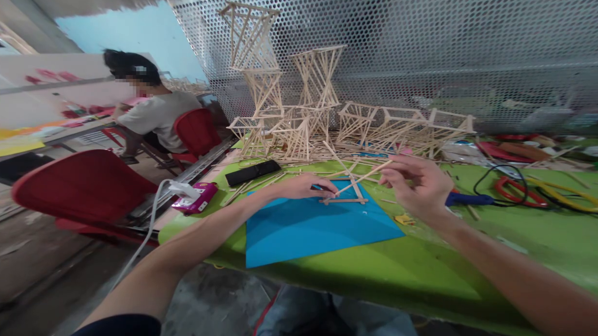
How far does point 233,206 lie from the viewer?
0.29m

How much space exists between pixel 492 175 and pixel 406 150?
21.5 cm

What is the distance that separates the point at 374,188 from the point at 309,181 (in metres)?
0.19

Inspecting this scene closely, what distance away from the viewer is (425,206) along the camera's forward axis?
229 mm

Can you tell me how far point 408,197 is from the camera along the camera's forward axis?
0.23 m

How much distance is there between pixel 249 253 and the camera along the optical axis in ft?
0.88

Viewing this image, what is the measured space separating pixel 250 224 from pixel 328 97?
0.51 m

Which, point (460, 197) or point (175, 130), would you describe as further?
point (175, 130)

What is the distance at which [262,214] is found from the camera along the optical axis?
1.117ft

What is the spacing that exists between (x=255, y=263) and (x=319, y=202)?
19.6cm

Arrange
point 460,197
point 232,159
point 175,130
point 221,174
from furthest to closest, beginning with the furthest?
point 175,130 > point 232,159 > point 221,174 > point 460,197

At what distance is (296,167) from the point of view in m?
0.48

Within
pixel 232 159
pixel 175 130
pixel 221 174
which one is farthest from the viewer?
pixel 175 130

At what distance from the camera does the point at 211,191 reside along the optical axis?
0.39m

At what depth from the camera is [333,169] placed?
0.47 metres

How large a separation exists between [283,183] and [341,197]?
0.506ft

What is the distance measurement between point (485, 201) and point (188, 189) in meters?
0.64

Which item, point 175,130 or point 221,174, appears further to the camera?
point 175,130

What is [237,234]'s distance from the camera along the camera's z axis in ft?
0.99

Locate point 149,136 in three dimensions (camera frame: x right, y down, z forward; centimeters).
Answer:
(-139.0, -39.4, 137.1)

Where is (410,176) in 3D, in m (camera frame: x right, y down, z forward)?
(0.188, 0.021, 0.265)

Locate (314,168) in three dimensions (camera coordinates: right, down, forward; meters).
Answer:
(0.046, 0.002, 0.477)
